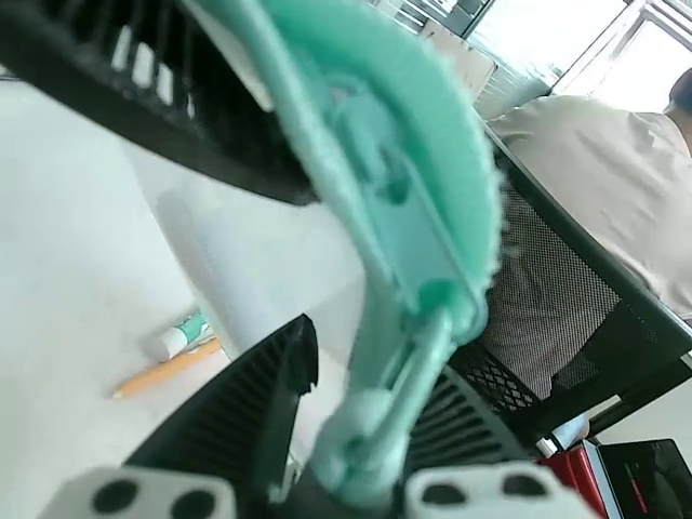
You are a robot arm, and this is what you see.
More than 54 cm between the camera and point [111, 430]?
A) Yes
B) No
B
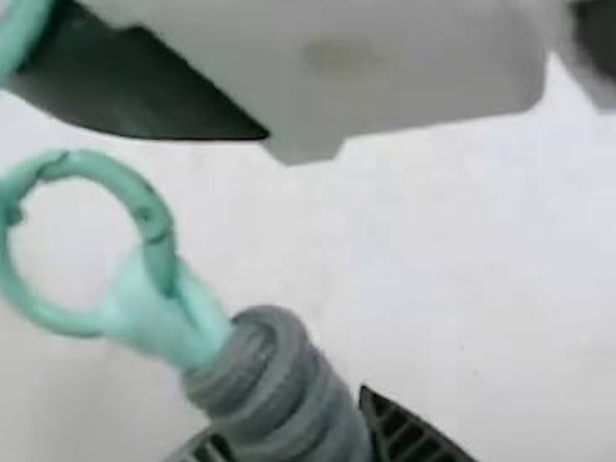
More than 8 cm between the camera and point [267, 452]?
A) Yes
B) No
A
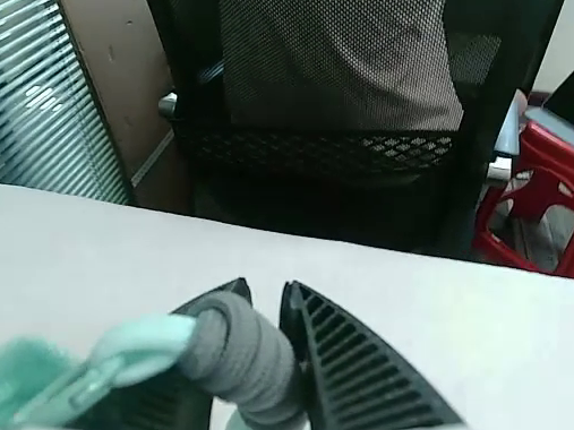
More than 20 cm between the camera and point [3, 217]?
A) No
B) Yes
B
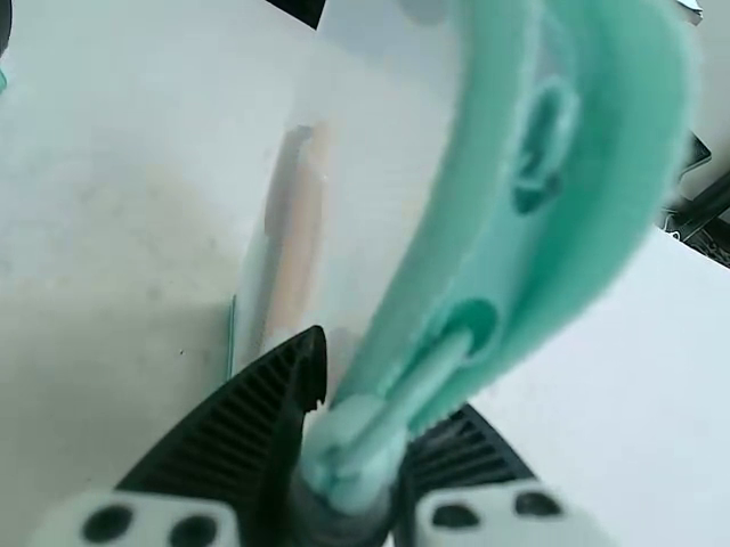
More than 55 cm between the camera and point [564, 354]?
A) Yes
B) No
B
